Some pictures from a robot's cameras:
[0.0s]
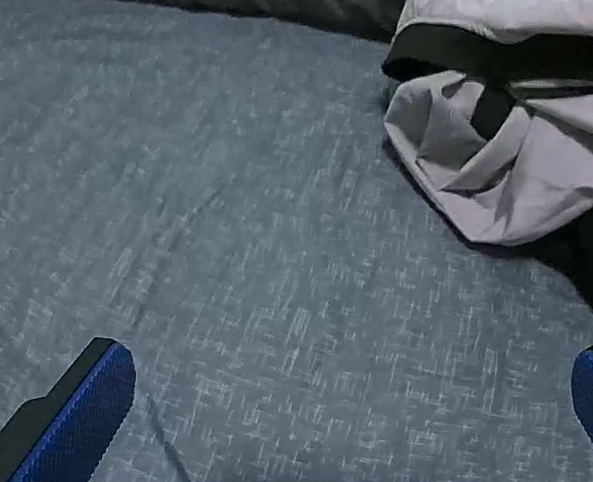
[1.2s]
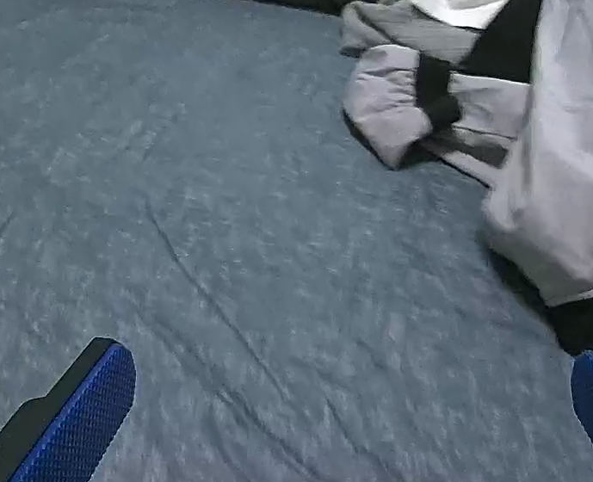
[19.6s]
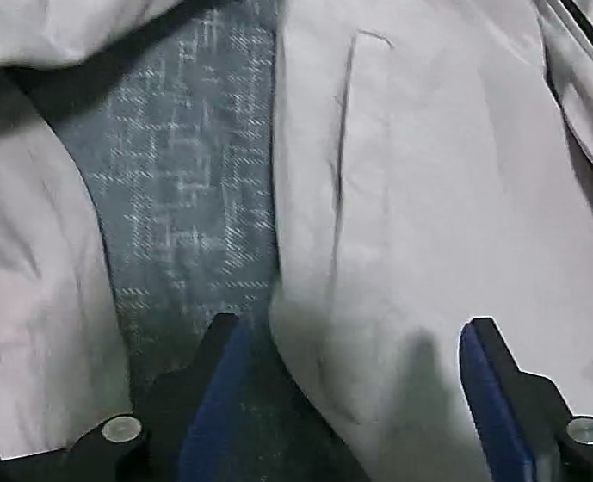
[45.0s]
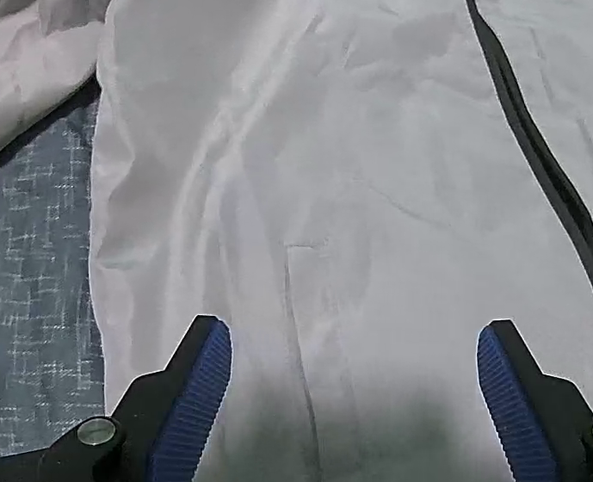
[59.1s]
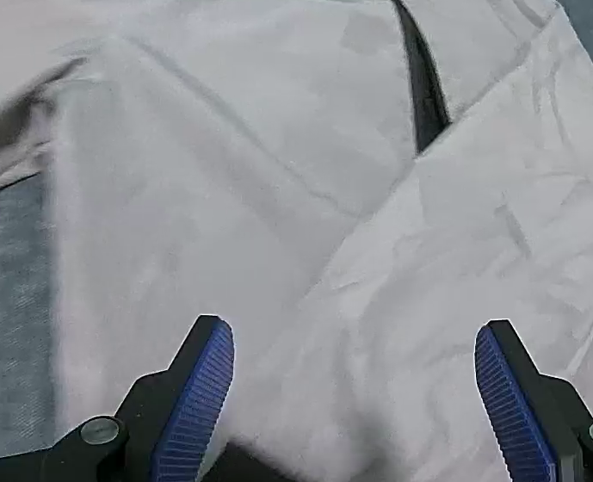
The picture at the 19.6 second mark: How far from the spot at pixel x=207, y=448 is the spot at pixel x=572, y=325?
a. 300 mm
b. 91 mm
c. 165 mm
c. 165 mm
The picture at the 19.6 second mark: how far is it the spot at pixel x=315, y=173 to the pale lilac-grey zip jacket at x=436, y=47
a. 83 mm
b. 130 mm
a. 83 mm
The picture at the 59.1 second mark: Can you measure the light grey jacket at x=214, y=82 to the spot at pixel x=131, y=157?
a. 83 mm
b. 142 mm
a. 83 mm
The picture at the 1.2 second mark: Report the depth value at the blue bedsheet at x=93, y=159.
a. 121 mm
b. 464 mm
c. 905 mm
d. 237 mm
b. 464 mm
